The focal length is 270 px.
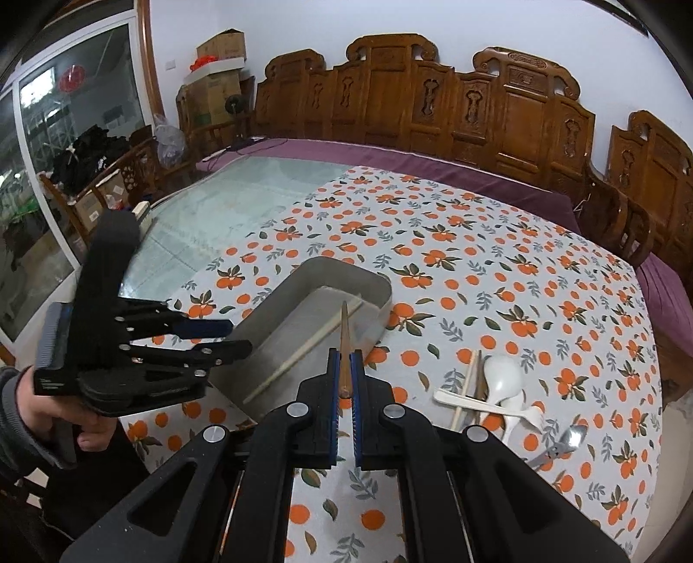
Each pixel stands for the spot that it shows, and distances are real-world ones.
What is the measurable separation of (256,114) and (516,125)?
1.728 metres

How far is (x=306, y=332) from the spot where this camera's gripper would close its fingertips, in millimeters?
201

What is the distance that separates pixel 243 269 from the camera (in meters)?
0.422

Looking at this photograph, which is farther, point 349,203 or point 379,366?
point 349,203

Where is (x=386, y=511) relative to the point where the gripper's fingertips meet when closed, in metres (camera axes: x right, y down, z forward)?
(0.036, 0.161, 0.048)

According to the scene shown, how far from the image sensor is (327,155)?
45.80 inches

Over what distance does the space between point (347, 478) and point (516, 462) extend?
204 millimetres

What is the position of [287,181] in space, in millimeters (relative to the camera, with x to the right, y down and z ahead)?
(-160, -308, 684)

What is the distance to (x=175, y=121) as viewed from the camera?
1492 mm

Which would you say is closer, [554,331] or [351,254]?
[554,331]

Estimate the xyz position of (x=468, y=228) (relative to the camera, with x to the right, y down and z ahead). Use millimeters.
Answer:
(241, -126, 472)

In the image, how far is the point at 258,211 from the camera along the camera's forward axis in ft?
1.879

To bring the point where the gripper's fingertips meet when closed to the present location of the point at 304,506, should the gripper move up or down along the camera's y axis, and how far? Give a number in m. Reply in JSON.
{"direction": "down", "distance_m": 0.159}

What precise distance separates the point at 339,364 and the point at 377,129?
1440 mm

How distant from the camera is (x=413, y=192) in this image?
0.585 meters

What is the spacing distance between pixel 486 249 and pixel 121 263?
0.493m

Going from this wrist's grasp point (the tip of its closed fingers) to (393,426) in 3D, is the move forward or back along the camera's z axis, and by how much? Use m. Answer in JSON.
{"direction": "back", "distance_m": 0.055}

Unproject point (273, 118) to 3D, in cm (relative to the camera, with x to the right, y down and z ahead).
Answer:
(-50.5, -122.2, 154.5)

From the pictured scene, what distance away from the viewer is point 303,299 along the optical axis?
0.360 m

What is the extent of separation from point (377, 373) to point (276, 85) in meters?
1.961

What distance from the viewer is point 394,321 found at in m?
0.330

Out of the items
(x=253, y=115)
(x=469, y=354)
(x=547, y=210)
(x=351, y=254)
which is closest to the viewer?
(x=469, y=354)

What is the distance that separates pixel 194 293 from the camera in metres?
0.388

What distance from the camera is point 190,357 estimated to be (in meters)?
0.153

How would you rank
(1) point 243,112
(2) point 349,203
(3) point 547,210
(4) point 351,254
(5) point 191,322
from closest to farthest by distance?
(5) point 191,322, (4) point 351,254, (2) point 349,203, (3) point 547,210, (1) point 243,112

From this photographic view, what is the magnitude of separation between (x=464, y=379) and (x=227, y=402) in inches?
10.52

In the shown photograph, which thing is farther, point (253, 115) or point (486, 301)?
point (253, 115)
